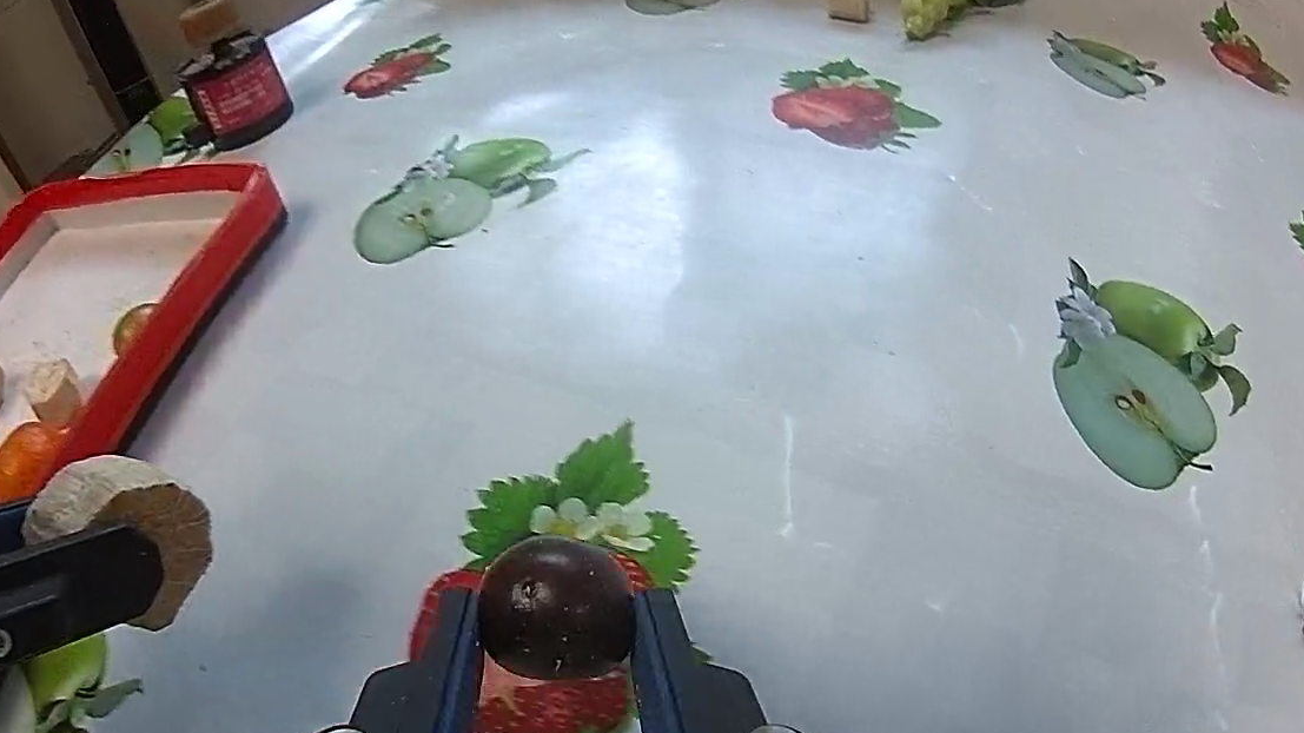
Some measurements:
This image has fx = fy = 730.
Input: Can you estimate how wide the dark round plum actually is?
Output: 26 mm.
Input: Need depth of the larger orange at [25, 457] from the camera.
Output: 198 mm.
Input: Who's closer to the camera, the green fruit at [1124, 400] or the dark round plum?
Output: The dark round plum.
